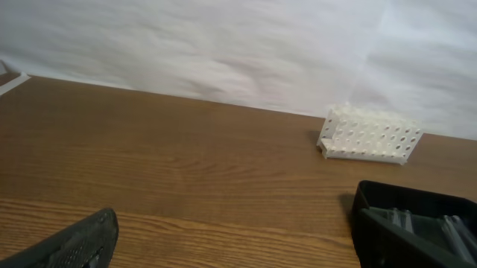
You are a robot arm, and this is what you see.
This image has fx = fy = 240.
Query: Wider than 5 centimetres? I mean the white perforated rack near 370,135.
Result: Yes
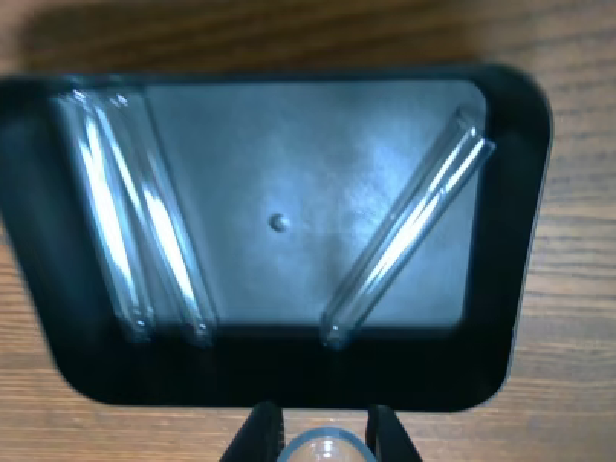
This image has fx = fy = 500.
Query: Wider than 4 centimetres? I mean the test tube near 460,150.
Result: No
